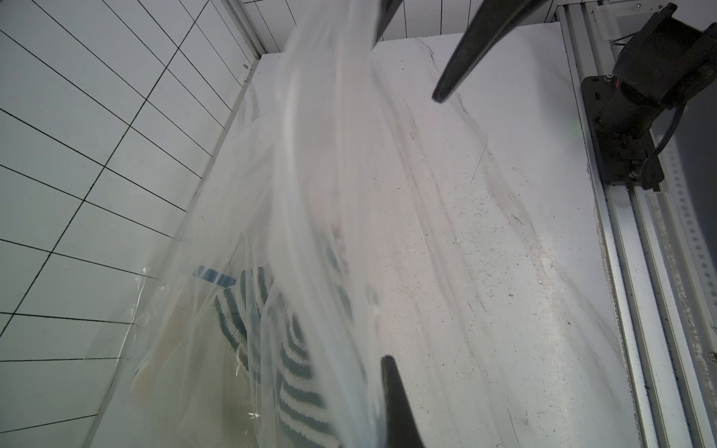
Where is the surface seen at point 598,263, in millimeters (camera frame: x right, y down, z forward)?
(297, 47, 325)

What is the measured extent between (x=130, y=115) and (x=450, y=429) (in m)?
0.650

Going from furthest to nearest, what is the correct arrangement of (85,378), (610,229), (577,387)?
1. (85,378)
2. (610,229)
3. (577,387)

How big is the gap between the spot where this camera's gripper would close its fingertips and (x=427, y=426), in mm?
272

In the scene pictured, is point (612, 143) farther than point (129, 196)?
No

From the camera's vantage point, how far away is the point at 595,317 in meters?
0.305

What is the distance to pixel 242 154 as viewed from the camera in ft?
1.731

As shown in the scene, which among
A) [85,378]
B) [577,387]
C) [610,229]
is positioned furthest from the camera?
[85,378]

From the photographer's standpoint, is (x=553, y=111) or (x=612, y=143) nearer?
(x=612, y=143)

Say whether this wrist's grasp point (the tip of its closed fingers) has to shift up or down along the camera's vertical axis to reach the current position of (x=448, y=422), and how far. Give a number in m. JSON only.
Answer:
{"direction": "down", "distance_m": 0.166}

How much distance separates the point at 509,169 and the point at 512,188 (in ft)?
0.106

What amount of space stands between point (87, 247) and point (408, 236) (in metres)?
0.498

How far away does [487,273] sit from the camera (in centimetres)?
34.7

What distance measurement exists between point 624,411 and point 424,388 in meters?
0.210

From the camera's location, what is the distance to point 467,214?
1.259 feet

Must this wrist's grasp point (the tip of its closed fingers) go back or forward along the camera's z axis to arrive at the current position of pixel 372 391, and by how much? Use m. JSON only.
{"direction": "back", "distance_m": 0.020}

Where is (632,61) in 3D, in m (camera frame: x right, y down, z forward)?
(0.315, -0.183, 0.300)

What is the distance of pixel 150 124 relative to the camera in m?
0.454

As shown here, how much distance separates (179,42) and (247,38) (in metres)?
0.200

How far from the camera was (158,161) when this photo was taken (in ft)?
1.539

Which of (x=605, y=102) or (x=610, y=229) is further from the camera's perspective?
(x=605, y=102)

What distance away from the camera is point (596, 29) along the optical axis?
0.461 meters

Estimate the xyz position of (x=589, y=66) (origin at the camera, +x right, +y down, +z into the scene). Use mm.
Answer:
(383, -259, 438)

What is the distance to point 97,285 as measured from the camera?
401mm

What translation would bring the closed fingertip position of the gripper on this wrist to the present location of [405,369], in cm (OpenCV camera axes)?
(4.6, 12.3, 22.7)

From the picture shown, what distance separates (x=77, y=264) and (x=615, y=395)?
72.8cm

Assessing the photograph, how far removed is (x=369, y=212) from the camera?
16.39 inches
